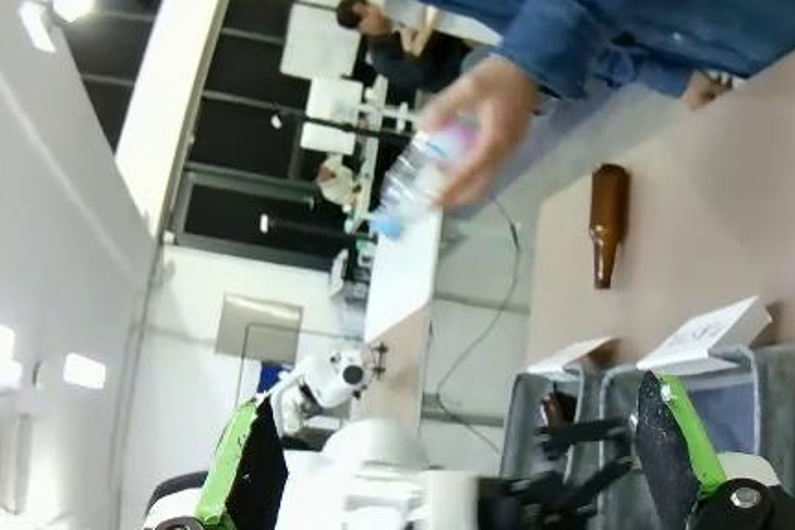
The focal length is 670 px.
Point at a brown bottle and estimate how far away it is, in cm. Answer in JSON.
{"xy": [611, 180], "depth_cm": 100.4}
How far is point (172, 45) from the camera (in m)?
5.872
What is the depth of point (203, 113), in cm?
610.2
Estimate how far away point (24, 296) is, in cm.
287.2
